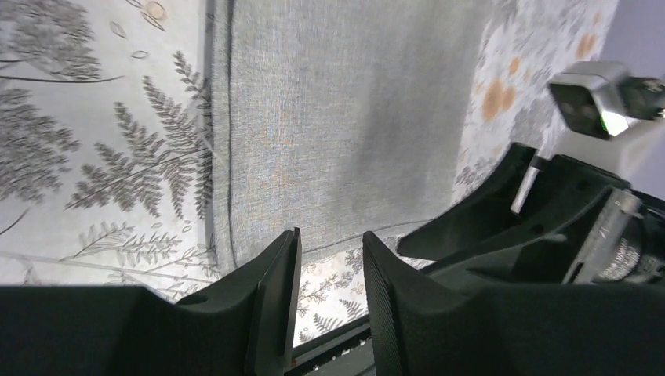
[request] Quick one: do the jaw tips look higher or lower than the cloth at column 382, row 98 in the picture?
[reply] lower
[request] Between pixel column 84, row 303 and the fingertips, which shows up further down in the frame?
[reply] pixel column 84, row 303
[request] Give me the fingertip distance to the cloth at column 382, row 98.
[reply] 15.6 cm
